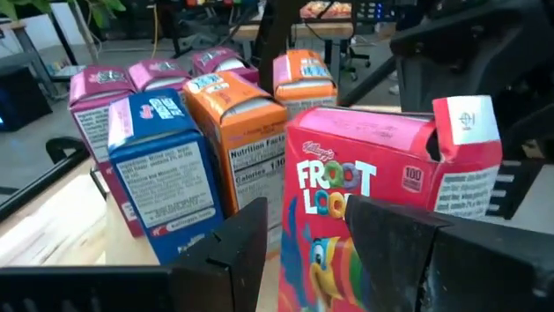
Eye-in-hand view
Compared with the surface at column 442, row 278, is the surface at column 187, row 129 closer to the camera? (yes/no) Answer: no
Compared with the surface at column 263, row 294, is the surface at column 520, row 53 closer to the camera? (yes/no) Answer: yes
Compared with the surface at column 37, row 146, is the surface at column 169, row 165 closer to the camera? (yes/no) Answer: yes
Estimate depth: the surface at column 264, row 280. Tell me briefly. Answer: It's 0.199 meters away.
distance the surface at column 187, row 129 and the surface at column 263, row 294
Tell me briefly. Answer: About 0.123 meters, straight-line.
